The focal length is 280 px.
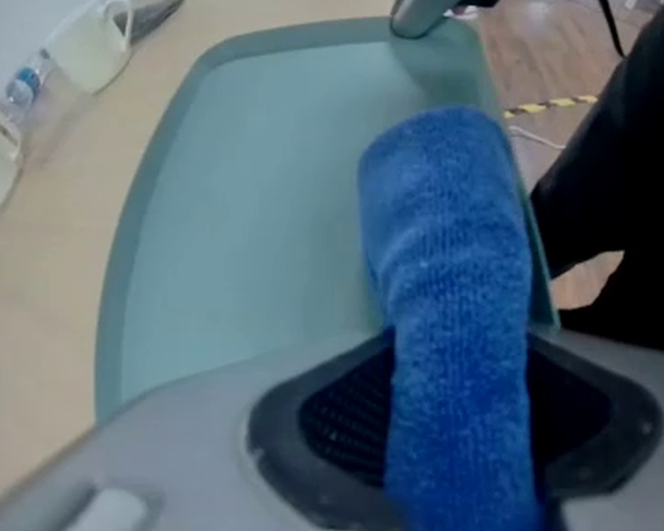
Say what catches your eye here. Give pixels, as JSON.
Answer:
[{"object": "folded blue cloth", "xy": [444, 274]}]

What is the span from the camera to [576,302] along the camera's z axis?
68.1 cm

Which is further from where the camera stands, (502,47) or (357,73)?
(502,47)

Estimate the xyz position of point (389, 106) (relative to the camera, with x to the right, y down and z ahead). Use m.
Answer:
(0.031, -0.100, 0.156)

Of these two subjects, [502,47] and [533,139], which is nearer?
[533,139]

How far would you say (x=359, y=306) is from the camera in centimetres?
13.5

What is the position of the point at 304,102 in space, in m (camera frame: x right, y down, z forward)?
(-0.025, -0.109, 0.177)

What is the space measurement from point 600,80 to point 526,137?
0.684 m

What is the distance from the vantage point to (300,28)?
0.188m

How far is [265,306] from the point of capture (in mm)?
149

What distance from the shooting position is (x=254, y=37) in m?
0.203

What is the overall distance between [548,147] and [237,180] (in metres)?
1.141

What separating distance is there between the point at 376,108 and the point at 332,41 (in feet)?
0.299

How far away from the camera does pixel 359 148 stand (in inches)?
6.08

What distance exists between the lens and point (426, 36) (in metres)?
0.161

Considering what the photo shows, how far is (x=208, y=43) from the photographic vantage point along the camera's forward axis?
244mm

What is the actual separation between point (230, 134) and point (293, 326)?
136 millimetres

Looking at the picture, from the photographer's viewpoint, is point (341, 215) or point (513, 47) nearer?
point (341, 215)
